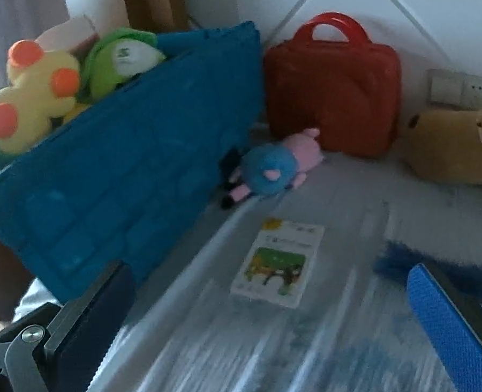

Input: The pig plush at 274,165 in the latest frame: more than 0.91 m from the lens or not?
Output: no
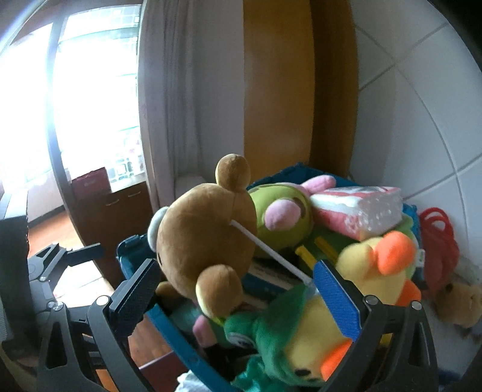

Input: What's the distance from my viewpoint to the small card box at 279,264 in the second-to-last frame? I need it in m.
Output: Estimated at 0.502 m.
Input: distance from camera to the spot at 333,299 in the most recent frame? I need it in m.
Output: Maybe 0.077 m.
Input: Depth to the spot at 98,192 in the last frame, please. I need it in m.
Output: Somewhere near 0.928 m.
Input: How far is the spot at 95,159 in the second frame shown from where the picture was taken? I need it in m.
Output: Around 0.948 m.
